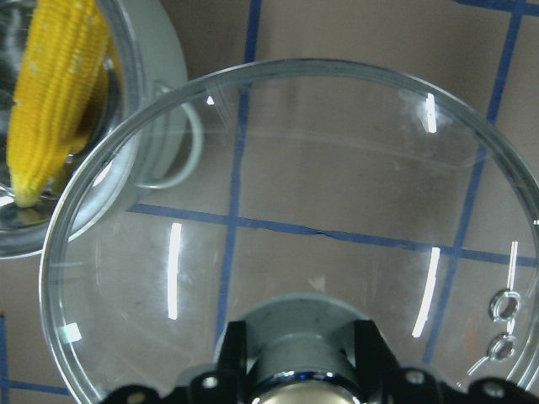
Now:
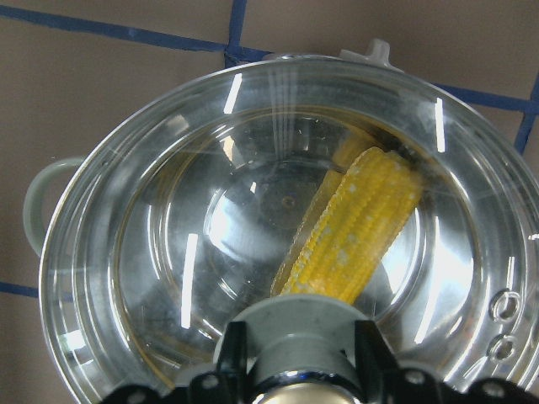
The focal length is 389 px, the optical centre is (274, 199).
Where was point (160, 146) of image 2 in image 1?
out of view
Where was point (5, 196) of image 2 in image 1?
out of view
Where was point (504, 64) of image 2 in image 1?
out of view
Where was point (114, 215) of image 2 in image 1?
out of view
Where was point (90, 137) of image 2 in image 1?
out of view
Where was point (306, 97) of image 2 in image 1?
out of view
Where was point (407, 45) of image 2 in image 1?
out of view
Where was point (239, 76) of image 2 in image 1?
out of view
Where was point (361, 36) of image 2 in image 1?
out of view
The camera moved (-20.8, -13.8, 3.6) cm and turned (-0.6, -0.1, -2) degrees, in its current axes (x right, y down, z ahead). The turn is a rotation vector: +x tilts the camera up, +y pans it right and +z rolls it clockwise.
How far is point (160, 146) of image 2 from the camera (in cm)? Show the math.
In image 1: out of view, so can't triangulate
Depth by eye ≈ 19.6 cm
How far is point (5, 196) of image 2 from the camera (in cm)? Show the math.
In image 1: out of view, so can't triangulate
Depth by eye ≈ 33.4 cm
